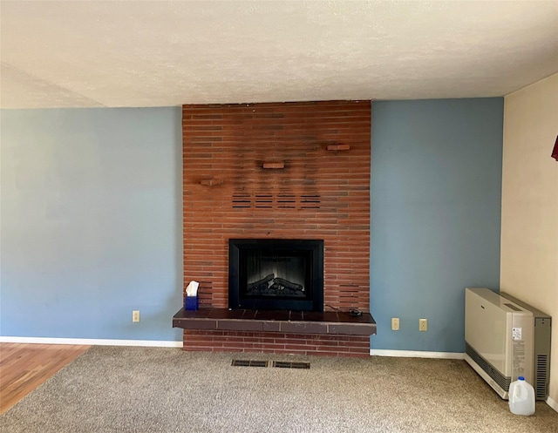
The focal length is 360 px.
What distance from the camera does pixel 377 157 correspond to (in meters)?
3.31

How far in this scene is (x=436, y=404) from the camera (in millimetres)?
2537

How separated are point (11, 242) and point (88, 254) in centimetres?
81

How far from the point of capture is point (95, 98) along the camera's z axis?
10.5 feet

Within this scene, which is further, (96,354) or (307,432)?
(96,354)

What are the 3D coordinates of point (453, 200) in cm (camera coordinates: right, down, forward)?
(156, -14, 325)

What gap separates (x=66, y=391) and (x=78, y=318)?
3.41 ft

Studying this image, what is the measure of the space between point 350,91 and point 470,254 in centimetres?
179

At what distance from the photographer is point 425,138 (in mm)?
3268

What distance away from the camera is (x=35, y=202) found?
3.61 meters

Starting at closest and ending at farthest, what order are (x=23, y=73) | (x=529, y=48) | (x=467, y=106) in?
(x=529, y=48), (x=23, y=73), (x=467, y=106)

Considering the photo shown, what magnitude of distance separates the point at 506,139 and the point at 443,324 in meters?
1.71

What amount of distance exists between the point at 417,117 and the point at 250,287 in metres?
2.16

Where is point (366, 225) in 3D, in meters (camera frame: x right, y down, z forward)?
(0.79, 0.08, 3.27)

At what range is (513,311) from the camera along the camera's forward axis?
255cm

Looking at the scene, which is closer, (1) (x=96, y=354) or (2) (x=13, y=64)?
(2) (x=13, y=64)

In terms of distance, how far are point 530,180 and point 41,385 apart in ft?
13.4

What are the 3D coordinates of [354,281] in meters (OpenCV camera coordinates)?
(0.68, 0.59, 3.29)

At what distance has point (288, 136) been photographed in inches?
130

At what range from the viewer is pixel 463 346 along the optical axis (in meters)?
3.29

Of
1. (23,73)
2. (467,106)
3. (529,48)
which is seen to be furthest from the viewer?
(467,106)

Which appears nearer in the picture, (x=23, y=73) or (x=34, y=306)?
(x=23, y=73)

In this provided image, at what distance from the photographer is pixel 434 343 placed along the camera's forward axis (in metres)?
3.32
